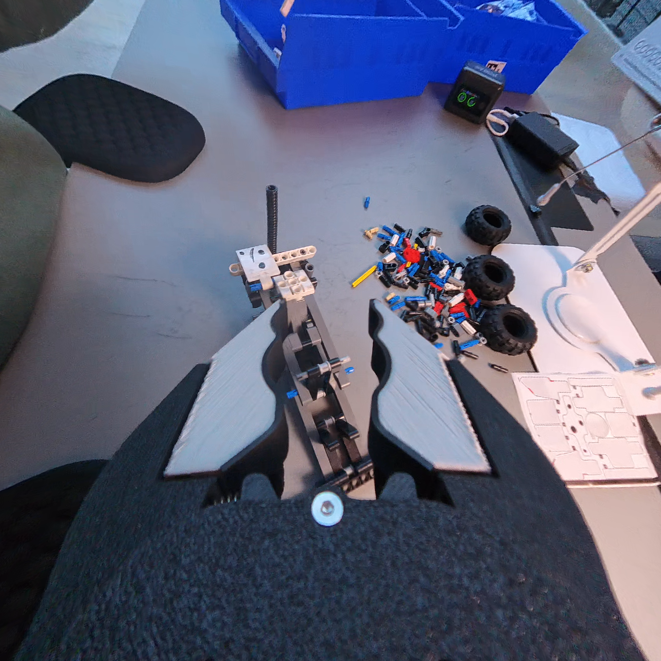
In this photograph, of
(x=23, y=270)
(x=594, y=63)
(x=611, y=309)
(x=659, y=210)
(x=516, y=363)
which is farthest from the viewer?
(x=594, y=63)

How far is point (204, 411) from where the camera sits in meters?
0.075

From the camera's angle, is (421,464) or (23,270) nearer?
(421,464)

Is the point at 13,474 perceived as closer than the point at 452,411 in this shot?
No

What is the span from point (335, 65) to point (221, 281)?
34.7 centimetres

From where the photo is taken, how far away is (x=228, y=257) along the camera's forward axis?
285mm

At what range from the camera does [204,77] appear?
39.9 centimetres

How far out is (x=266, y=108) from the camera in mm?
397

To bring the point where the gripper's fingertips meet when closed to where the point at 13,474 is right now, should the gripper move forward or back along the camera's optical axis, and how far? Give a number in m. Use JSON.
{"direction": "forward", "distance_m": 0.032}

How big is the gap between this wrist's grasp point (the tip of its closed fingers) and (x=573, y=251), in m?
0.423

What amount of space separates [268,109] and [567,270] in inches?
18.27

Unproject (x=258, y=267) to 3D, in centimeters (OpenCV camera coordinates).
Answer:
(-5.3, -4.6, 20.3)

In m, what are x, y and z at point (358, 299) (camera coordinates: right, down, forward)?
(0.030, -0.033, 0.295)

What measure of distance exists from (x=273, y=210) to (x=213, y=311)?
0.119m

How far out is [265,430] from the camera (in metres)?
0.070

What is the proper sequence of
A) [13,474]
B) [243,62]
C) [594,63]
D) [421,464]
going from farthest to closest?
[594,63] → [243,62] → [13,474] → [421,464]

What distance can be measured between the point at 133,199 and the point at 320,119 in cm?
28.5

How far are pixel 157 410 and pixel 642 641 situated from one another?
0.385 m

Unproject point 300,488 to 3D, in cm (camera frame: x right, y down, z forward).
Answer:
(-2.3, 12.1, 21.3)

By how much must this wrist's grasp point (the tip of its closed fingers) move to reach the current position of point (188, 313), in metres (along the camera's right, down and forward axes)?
(-0.130, -0.001, 0.100)

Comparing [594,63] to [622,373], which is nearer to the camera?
[622,373]

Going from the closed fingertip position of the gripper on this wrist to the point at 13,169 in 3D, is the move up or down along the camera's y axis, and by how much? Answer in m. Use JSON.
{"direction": "up", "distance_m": 0.116}

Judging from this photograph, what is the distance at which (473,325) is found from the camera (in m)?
0.306

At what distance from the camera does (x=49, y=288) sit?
0.783ft

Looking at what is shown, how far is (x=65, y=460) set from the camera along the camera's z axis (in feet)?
0.635

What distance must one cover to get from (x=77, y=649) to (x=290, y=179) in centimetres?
38.8

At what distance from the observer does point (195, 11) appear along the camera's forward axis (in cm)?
46.7
